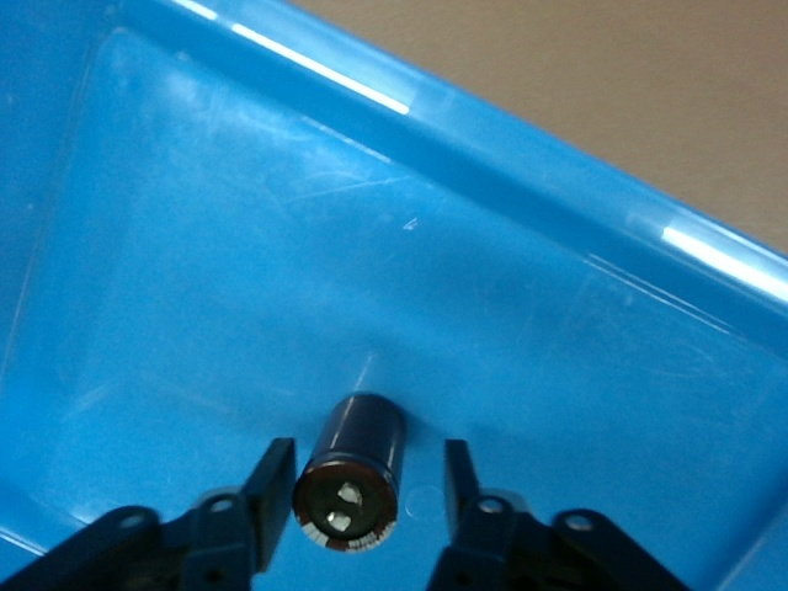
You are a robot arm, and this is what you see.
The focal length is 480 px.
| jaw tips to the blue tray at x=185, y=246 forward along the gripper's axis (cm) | 1.1 |
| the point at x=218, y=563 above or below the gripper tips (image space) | below |
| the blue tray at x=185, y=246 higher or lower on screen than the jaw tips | higher |
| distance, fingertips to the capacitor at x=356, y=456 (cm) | 3.5 |
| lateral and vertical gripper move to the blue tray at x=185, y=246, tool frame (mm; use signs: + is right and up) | -65, 81 |
